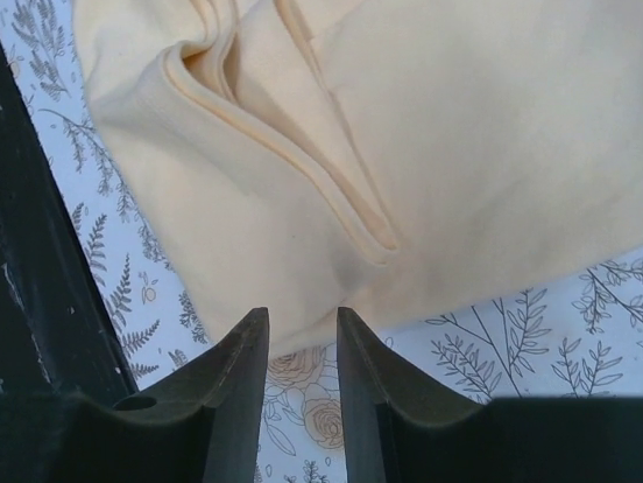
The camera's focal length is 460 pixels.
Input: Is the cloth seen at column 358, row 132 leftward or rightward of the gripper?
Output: right
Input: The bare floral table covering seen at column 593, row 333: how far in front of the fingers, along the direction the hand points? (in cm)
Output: approx. 1.1 cm
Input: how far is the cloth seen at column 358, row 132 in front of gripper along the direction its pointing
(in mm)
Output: approx. 90 mm
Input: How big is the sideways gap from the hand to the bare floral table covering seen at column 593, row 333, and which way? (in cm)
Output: right by 11.3 cm
